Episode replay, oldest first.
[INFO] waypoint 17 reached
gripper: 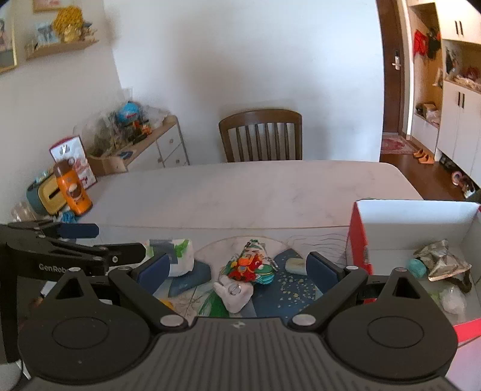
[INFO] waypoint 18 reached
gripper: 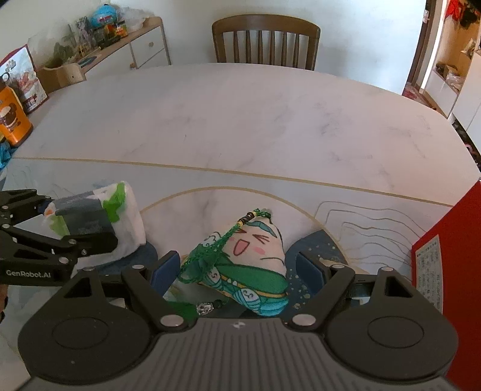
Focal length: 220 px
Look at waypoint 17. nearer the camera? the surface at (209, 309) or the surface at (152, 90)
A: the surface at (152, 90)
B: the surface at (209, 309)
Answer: B
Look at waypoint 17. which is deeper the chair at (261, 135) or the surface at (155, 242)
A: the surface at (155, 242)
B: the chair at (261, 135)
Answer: B
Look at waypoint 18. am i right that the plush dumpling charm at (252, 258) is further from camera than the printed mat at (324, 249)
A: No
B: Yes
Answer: A
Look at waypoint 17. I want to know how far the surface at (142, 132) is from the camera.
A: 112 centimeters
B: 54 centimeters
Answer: A
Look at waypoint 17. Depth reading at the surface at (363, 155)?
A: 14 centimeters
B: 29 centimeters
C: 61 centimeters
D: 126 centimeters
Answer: D
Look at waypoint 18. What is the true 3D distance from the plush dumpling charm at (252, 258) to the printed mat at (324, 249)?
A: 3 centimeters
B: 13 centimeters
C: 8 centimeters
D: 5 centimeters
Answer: C
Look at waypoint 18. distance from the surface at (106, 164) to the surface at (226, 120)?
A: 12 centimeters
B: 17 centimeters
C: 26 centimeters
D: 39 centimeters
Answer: B
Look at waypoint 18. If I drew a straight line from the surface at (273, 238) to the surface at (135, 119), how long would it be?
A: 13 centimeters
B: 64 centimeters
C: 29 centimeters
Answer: C
